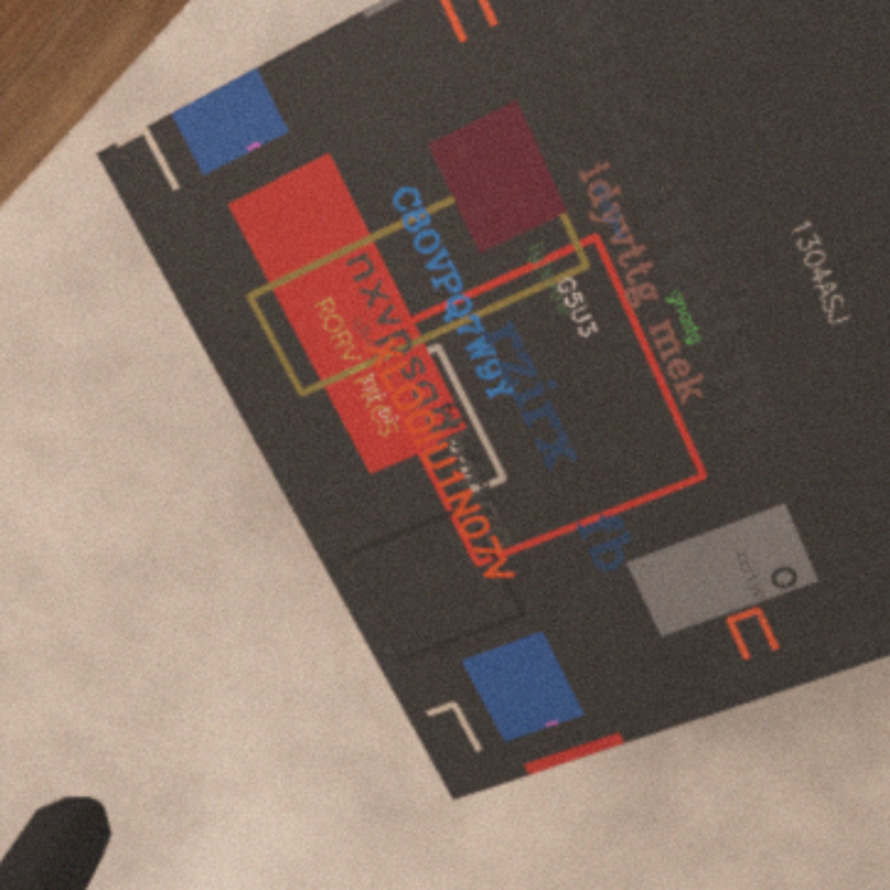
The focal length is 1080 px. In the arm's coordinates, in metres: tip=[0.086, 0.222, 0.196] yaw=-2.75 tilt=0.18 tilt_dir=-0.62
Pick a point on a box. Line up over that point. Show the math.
Box: at (640, 303)
Spot straight below the gripper: (663, 329)
Offset right in the image ≈ -0.006 m
Offset up in the image ≈ 0.006 m
Image right, in the arm's axes = (cos(yaw), sin(yaw)) = (cos(-2.75), sin(-2.75)) = (-0.924, -0.382)
Image up, in the arm's axes = (-sin(yaw), cos(yaw)) = (0.382, -0.924)
Move = offset right × image right + offset up × image up = -0.006 × (-0.924, -0.382) + 0.006 × (0.382, -0.924) = (0.008, -0.003) m
New position = tip + move = (0.086, 0.222) + (0.008, -0.003) = (0.094, 0.219) m
Length of the move = √(0.008² + (-0.003)²) = 0.009 m
Lined up before moving (within 0.02 m)? 0.009 < 0.02, so yes
